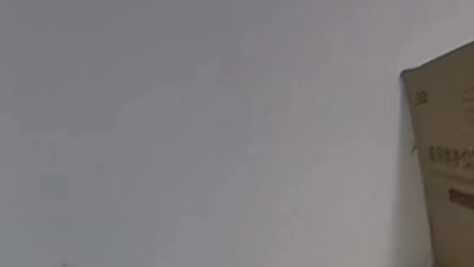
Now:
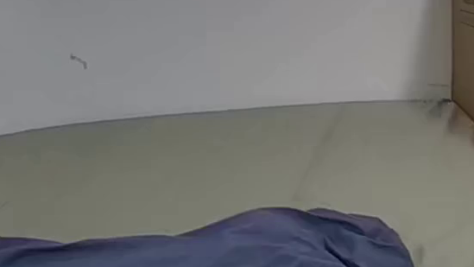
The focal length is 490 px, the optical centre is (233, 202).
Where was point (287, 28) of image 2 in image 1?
[269, 224]
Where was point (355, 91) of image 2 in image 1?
out of view
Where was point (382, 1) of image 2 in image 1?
[356, 184]
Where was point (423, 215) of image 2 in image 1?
out of view
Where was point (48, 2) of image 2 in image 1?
[37, 211]
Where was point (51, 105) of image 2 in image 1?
out of view
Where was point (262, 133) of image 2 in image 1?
out of view
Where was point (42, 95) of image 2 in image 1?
out of view
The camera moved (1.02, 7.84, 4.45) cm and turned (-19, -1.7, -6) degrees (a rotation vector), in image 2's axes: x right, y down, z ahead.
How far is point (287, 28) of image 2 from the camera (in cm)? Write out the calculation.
Match in image 1: (269, 224)
Lens distortion: too large to triangulate
Estimated depth ≈ 109.9 cm
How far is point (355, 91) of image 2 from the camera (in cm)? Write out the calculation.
Match in image 1: out of view, so can't triangulate
Estimated depth ≈ 114.5 cm
